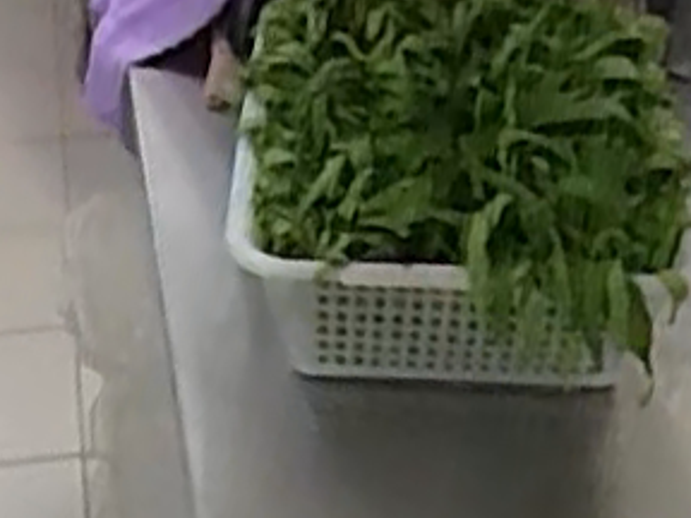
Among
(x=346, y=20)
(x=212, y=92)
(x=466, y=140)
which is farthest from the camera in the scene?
(x=212, y=92)

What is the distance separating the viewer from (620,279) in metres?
0.79

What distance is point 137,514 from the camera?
137.6 cm

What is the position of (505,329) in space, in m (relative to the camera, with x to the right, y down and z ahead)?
(0.088, 0.039, 0.808)

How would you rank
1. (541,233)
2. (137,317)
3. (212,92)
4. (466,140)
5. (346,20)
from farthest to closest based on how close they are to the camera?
1. (137,317)
2. (212,92)
3. (346,20)
4. (466,140)
5. (541,233)

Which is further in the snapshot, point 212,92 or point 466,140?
point 212,92

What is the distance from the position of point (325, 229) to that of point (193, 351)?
6.22 inches

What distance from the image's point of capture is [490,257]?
0.78m

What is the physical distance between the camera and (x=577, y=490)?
834 millimetres

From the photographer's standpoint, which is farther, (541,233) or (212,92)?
(212,92)

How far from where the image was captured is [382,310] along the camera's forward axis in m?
0.81

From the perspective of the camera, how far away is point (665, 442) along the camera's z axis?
2.672 ft

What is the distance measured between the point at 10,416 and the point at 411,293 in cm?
143.6

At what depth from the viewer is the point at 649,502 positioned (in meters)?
0.81

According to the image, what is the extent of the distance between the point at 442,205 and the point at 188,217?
25.4 centimetres

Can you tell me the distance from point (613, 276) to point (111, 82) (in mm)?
555

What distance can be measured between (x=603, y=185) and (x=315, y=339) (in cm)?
18.3

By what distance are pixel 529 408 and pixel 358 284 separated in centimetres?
14.2

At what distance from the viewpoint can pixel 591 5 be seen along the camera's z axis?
1002mm

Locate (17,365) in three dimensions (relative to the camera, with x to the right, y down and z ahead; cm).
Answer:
(-49.6, 16.2, 222.0)

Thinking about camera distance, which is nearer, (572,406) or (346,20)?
(572,406)

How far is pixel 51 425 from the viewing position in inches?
82.24

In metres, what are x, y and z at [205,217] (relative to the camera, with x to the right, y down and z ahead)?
(-0.095, -0.028, 0.998)
